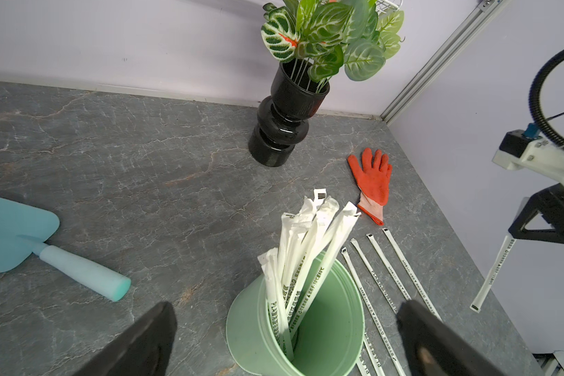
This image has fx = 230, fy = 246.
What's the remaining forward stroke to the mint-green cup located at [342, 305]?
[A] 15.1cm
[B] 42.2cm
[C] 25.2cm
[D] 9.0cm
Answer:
D
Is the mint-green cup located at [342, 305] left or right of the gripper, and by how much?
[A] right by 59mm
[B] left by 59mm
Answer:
A
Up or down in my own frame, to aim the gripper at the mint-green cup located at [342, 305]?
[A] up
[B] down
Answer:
B
